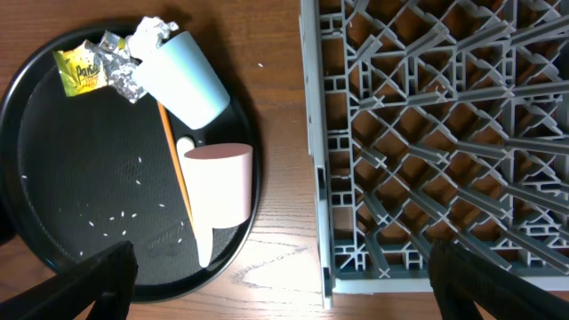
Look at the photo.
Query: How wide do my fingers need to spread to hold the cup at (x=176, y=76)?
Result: Around 8.7 cm across.
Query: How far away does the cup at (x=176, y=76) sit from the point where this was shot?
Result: Somewhere near 29.4 cm.
